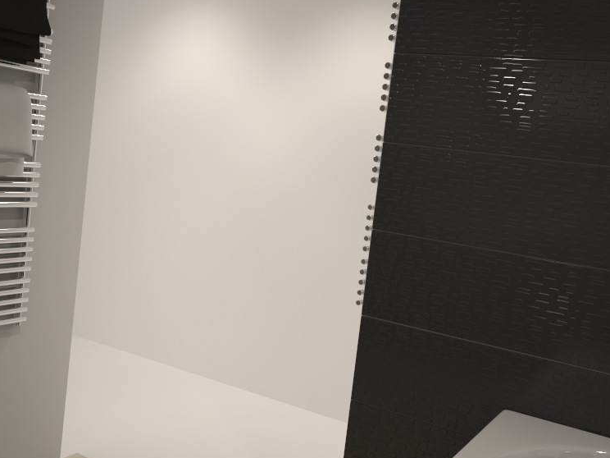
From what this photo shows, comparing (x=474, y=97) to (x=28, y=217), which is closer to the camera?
(x=474, y=97)

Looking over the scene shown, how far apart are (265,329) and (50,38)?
6.61ft

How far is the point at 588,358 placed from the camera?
2004 millimetres

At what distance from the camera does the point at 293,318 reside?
3.88 m

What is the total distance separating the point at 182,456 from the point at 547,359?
1727 millimetres

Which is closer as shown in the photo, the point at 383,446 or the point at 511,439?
the point at 511,439

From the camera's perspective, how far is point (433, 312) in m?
2.23

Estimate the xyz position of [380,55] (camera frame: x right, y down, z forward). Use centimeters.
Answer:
(38, -86, 357)

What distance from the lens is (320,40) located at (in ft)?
12.3

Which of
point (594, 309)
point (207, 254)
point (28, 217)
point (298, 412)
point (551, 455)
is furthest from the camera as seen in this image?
point (207, 254)

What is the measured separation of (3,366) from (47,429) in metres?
0.37

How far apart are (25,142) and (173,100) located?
75.3 inches

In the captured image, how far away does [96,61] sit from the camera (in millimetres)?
2747

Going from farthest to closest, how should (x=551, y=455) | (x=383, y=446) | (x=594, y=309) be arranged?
(x=383, y=446), (x=594, y=309), (x=551, y=455)

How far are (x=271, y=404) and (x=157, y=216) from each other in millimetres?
1306

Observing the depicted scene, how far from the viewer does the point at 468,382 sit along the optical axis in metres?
2.18

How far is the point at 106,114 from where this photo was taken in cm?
452

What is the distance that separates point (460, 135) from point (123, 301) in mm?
2912

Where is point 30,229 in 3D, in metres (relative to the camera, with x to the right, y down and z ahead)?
(-0.96, 0.00, 2.56)

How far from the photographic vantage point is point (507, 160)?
209 centimetres

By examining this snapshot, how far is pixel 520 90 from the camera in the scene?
6.78ft

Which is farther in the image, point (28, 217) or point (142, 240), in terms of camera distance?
point (142, 240)

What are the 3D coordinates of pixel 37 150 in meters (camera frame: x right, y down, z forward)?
(-0.95, -0.28, 2.59)
